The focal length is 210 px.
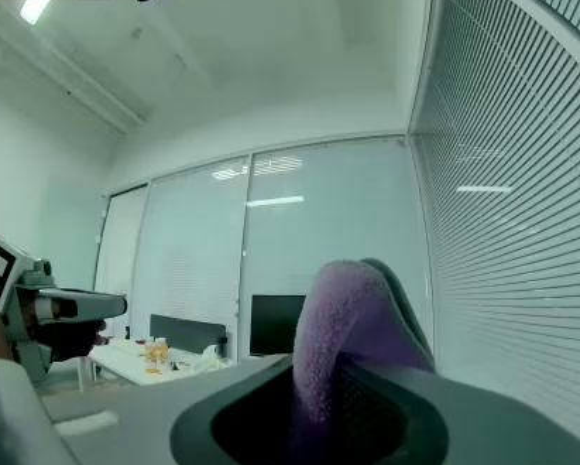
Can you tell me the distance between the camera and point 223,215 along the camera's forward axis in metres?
1.741

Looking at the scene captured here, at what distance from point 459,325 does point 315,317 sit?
44.49 inches

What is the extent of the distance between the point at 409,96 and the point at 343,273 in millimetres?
1733

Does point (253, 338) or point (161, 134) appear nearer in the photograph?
point (253, 338)

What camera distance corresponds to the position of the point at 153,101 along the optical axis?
8.263 feet

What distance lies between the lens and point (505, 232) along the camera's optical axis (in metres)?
0.498

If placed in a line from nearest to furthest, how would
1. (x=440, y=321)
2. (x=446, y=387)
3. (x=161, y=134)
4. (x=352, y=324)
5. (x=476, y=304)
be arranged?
(x=446, y=387), (x=352, y=324), (x=476, y=304), (x=440, y=321), (x=161, y=134)

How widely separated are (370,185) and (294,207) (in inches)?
22.14

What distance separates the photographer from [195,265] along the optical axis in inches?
67.53

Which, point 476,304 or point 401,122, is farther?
point 401,122

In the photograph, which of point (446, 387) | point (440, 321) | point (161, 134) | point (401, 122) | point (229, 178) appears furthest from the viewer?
point (161, 134)

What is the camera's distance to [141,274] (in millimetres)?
1925

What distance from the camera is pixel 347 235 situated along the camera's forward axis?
1.376 m

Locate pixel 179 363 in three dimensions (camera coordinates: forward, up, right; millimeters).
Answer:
(1068, -745, -666)

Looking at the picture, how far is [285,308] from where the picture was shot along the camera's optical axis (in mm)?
1212

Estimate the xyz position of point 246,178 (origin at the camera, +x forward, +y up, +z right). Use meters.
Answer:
(1.765, 0.444, -0.364)

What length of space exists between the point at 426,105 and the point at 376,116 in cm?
50.6

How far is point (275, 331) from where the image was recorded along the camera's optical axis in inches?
46.95

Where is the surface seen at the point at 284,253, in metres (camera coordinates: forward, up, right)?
(1.484, -0.146, -0.041)

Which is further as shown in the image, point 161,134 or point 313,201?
point 161,134

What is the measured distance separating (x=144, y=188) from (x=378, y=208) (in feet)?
8.116

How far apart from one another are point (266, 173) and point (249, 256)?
2.219 ft

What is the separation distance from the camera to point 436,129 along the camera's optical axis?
0.985 m
